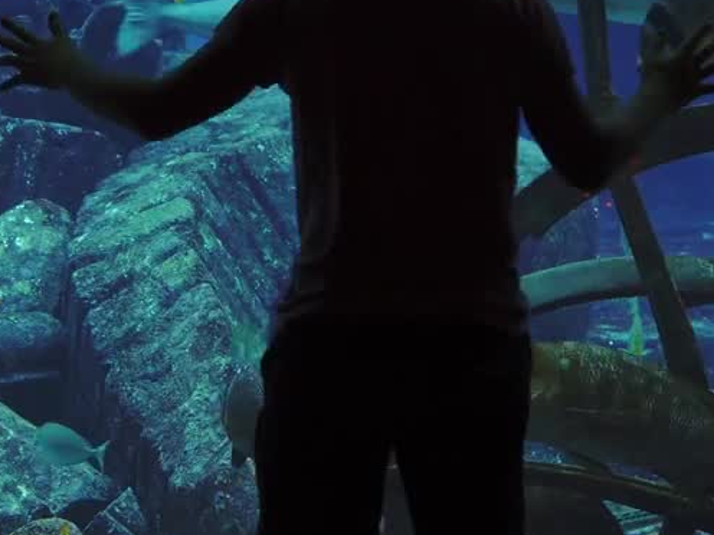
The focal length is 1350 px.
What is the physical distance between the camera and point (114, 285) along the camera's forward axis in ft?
21.7

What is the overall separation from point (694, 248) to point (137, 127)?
11.6 meters

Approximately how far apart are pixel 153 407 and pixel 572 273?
3164 mm

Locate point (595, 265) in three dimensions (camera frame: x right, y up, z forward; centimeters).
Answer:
(57, 1, 334)

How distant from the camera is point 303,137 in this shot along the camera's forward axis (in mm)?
1866

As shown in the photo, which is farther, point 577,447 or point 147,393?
point 147,393

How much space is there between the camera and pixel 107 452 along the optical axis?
20.6 feet

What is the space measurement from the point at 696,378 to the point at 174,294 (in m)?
3.72

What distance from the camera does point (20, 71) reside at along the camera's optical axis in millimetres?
1811

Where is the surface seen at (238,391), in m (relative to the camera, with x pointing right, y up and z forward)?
(-0.28, -0.29, 3.21)

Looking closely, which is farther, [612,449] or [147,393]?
[147,393]

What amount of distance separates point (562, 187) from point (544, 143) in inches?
44.5

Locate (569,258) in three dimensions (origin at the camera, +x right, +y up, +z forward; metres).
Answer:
(1.34, 0.07, 8.83)

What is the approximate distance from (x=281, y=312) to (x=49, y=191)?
21.2 feet

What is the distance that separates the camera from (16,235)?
751 cm

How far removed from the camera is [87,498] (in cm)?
601

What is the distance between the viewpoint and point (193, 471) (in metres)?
5.67

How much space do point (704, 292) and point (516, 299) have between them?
1685 mm

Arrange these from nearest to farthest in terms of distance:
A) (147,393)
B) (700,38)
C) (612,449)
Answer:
1. (700,38)
2. (612,449)
3. (147,393)

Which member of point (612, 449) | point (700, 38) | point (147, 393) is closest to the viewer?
point (700, 38)

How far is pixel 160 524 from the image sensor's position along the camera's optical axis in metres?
5.82

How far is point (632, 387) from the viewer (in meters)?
2.85
